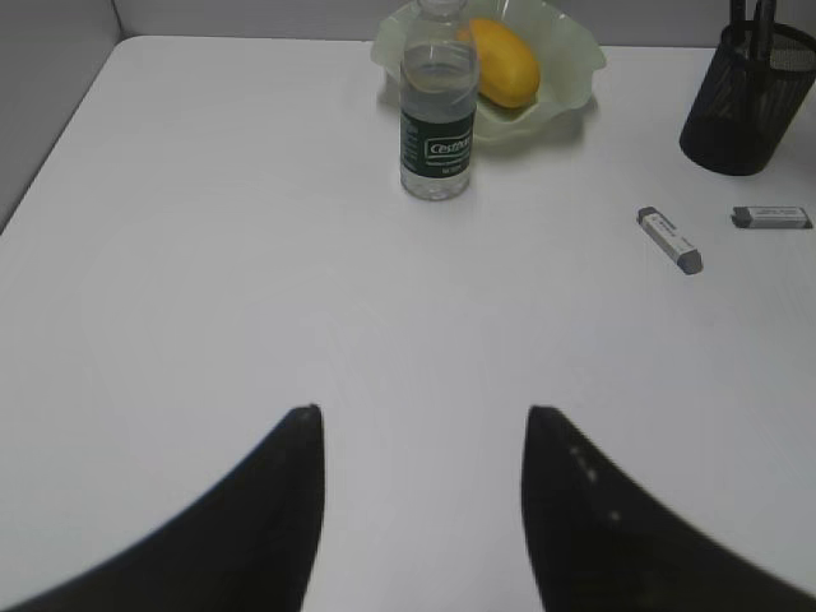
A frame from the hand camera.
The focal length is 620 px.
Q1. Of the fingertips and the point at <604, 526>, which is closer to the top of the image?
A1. the fingertips

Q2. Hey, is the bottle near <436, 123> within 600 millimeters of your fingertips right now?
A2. yes

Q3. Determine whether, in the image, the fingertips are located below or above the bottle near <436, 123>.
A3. below

